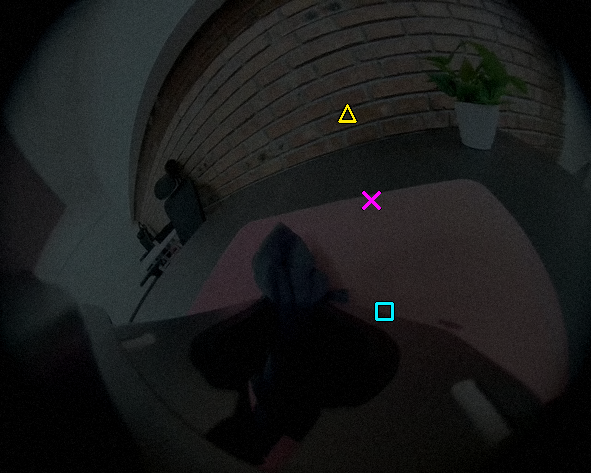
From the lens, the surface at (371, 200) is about 18.3 cm away.
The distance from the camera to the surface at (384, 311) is 8.9 cm.
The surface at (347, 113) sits 33.3 cm from the camera.
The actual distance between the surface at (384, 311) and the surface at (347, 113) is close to 49.5 cm.
